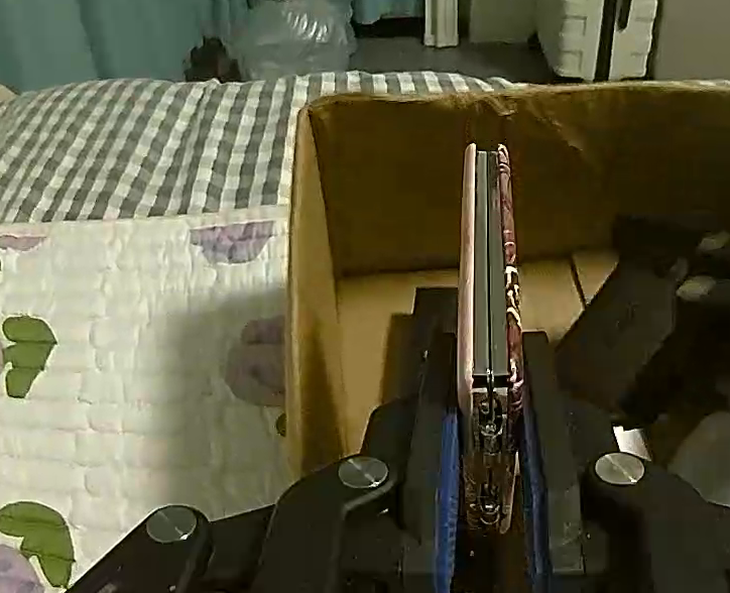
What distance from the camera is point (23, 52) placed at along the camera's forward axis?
3.486 feet

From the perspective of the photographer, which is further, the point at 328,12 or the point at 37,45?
the point at 328,12

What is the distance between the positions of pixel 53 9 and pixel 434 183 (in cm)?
126.6

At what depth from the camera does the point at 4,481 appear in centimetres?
23.7

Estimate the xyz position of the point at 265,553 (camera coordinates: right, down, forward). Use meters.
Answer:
(-0.013, 0.032, 0.072)

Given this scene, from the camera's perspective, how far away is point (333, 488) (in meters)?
0.085

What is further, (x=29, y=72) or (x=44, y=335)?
(x=29, y=72)

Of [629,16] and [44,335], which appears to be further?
[629,16]

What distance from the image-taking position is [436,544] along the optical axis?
0.077 metres

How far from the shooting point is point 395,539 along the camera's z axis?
79 millimetres

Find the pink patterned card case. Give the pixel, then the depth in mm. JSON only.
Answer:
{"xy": [489, 271], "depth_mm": 107}

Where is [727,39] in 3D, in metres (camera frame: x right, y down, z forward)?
(1.006, -0.704, 1.415)

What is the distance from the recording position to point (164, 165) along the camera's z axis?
0.362 m

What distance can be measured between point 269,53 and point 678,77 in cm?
114.0

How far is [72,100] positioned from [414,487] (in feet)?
1.468

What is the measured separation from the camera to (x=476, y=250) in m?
0.110

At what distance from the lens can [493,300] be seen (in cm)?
10.4

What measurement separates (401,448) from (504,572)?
14.2 cm
